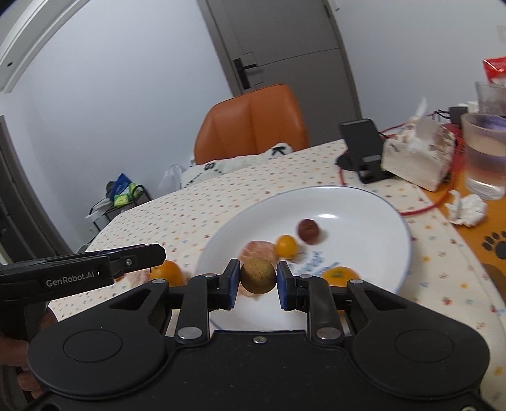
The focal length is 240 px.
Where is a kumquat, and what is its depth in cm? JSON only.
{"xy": [286, 245], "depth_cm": 23.8}
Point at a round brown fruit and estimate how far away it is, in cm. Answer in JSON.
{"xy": [257, 275], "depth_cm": 12.2}
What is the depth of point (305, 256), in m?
0.242
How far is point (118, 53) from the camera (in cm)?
130.7
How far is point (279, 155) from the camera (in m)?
0.701
